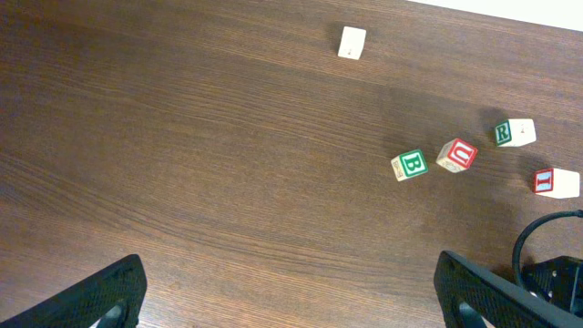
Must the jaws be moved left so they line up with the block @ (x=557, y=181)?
No
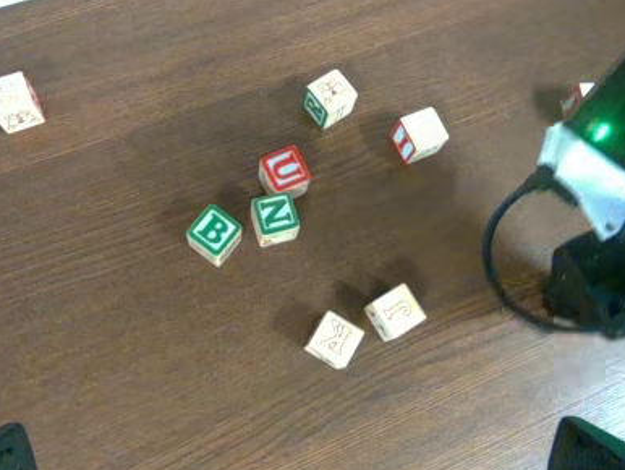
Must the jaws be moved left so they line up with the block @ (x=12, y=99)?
Yes
